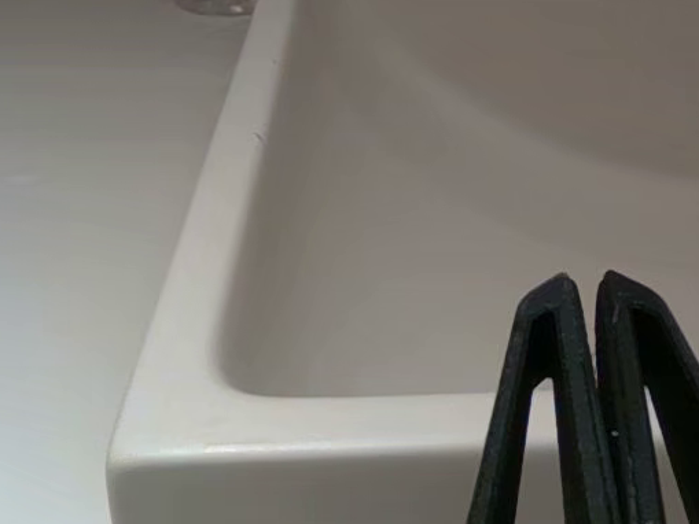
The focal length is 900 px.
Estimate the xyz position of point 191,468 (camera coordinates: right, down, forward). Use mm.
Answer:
(-27, 37, 162)

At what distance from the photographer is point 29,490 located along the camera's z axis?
0.236m

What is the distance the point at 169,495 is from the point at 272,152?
0.368 feet

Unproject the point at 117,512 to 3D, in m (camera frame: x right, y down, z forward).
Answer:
(-0.042, 0.046, 0.170)

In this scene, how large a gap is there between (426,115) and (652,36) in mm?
120

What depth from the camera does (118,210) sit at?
34.1cm

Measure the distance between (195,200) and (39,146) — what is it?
186 mm

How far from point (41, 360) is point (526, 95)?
0.887 ft

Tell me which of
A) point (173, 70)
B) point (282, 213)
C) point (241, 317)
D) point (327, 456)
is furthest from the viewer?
point (173, 70)

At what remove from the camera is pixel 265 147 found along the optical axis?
0.246 m

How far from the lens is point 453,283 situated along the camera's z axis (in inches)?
13.68

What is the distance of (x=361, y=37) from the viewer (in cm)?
43.4

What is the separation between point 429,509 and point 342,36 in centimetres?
29.0

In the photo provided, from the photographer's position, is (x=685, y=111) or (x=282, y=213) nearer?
(x=282, y=213)

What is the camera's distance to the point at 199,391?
0.172 meters

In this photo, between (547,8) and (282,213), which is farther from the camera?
(547,8)

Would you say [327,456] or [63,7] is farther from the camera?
[63,7]

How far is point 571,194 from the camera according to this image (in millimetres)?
435

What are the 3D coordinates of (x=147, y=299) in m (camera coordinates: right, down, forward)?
(-0.062, 0.013, 0.297)

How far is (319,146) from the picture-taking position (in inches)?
12.61

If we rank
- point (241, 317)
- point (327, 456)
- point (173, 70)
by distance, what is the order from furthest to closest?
point (173, 70) > point (241, 317) > point (327, 456)

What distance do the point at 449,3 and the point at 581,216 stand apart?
4.69 inches

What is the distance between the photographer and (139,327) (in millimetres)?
285
